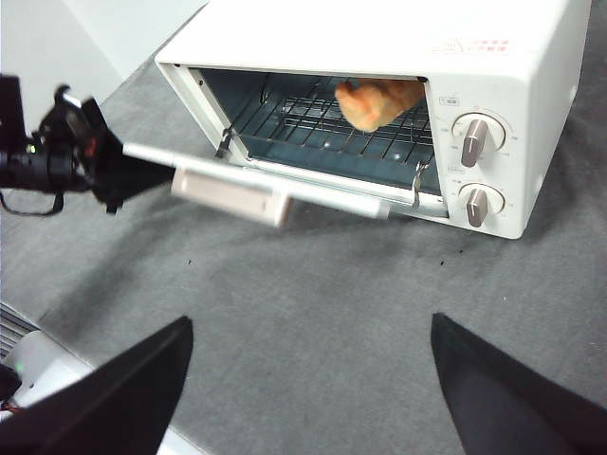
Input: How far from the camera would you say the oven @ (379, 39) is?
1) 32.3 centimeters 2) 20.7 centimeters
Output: 1) 32.3 centimeters
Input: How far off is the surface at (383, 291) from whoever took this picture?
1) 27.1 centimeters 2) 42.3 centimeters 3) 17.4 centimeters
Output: 2) 42.3 centimeters
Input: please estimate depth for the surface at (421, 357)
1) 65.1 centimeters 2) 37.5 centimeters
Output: 2) 37.5 centimeters
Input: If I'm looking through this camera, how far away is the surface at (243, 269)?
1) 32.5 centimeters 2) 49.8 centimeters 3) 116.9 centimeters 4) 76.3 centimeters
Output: 2) 49.8 centimeters
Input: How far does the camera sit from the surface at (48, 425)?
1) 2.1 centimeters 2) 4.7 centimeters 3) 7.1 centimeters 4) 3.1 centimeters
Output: 3) 7.1 centimeters
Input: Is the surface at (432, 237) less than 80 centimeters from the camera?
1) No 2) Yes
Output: 2) Yes
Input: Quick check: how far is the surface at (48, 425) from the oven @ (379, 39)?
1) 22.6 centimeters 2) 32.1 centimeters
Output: 2) 32.1 centimeters
